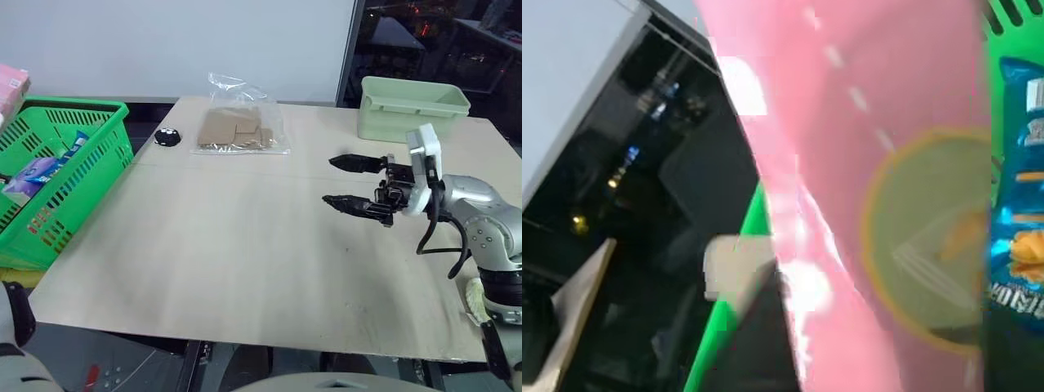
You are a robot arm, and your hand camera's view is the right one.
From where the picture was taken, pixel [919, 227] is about 0.05 metres away.
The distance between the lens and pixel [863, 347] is 0.05 metres.
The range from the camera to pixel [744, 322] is 0.07 metres.
